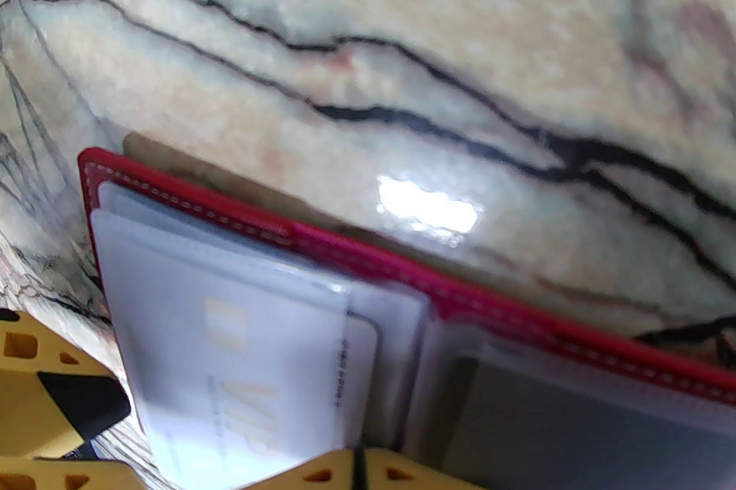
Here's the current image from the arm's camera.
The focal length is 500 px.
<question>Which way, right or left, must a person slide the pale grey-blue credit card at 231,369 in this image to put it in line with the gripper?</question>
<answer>right</answer>
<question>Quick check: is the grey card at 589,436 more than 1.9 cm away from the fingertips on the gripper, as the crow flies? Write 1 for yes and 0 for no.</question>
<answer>1</answer>
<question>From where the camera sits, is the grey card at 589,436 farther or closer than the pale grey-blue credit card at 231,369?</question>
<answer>closer</answer>
